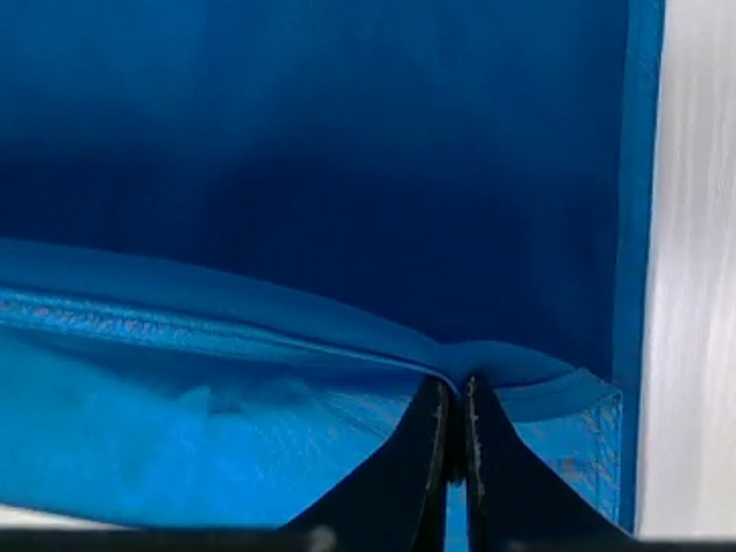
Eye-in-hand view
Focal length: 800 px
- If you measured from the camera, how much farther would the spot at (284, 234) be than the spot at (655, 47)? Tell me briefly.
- My estimate is 2.0 inches.
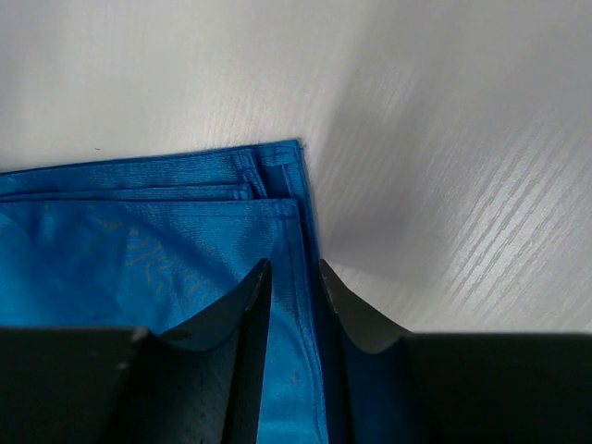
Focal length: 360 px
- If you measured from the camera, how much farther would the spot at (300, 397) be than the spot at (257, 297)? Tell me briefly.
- My estimate is 3.2 inches.
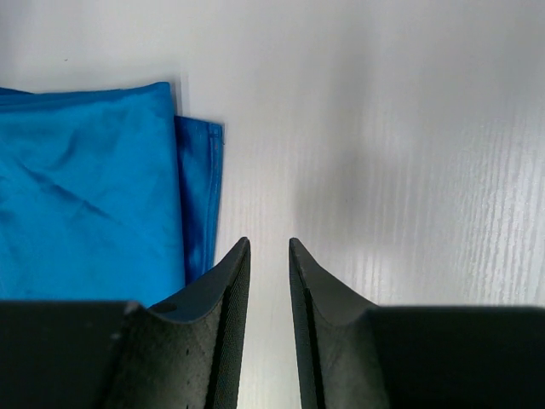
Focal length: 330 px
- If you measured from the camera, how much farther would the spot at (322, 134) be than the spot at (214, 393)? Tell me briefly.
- My estimate is 4.5 inches.
